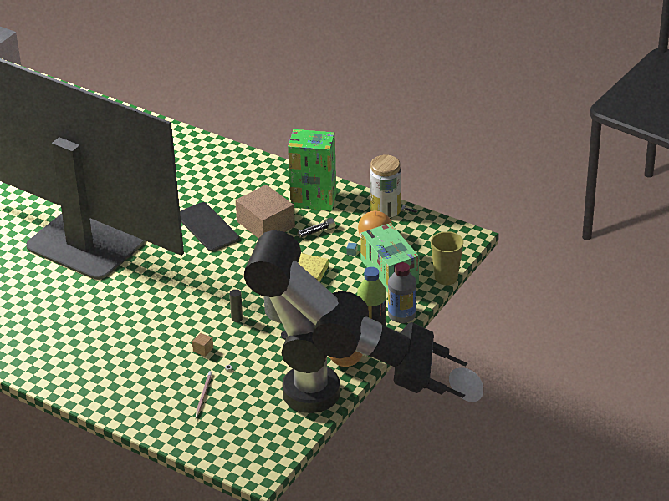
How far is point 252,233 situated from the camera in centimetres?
392.0

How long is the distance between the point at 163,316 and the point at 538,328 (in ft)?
5.309

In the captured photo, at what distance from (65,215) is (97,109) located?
31.6 centimetres

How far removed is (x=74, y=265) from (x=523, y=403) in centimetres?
148.7

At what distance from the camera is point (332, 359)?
3564mm

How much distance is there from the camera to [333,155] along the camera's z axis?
12.889 ft

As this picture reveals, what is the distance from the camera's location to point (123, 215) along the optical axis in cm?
376.9

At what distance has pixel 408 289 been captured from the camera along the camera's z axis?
363.0 centimetres

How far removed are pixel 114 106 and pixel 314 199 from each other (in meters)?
0.578

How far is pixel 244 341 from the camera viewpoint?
3.649m

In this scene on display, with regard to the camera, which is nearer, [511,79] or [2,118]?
[2,118]

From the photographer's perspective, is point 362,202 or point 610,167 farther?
point 610,167

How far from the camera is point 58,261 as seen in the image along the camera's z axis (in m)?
3.850

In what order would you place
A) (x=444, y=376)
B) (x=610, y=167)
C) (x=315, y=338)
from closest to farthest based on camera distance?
1. (x=315, y=338)
2. (x=444, y=376)
3. (x=610, y=167)

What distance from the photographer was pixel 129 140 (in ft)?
11.874

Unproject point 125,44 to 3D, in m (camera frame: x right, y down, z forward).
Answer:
(-0.725, -0.717, 6.236)

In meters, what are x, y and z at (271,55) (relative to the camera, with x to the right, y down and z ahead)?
(-0.217, -0.671, 6.162)
